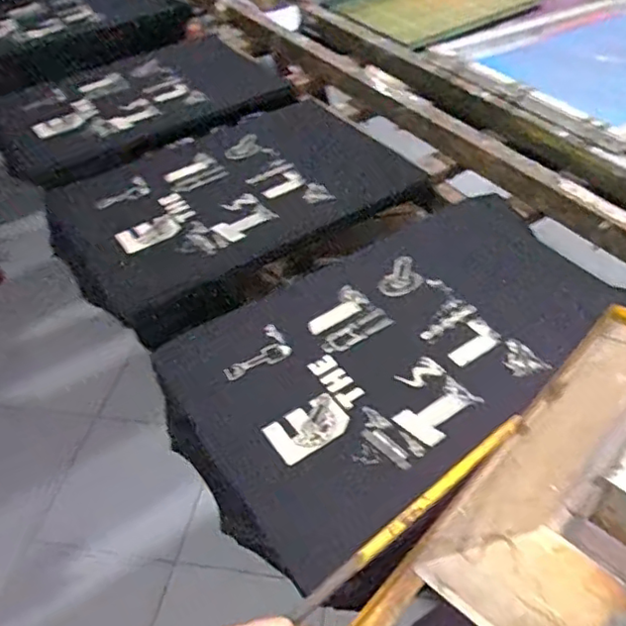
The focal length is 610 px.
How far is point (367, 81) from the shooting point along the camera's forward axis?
1.305 meters

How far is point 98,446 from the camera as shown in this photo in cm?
194.5

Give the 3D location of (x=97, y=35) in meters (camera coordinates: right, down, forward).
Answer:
(-0.706, -0.914, 2.066)

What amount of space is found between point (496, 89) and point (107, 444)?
59.19 inches

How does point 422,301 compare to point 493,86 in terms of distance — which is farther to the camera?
point 493,86

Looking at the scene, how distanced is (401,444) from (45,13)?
1.756 m

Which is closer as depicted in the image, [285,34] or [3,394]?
[285,34]

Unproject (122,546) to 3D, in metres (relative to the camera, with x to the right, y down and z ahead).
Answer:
(-0.510, 0.628, 1.684)

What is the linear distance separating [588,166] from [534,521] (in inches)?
29.61

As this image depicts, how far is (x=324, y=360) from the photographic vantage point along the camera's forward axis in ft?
2.686

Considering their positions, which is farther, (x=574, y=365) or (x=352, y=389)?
(x=352, y=389)

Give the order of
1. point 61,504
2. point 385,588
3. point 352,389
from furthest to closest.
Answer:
point 61,504 → point 352,389 → point 385,588

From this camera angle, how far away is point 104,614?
5.097 ft

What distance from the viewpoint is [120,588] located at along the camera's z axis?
62.05 inches

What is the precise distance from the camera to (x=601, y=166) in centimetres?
104.9

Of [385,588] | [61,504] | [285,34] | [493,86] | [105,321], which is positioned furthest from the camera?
[105,321]

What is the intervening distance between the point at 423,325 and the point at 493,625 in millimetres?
414

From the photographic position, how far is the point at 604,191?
1044 mm

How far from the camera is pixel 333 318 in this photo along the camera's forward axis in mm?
874

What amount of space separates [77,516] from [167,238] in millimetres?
1220

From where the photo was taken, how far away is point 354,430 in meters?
0.736

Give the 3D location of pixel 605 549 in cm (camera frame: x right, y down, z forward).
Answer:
(24.3, 19.7, 49.8)

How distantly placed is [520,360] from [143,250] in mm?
629
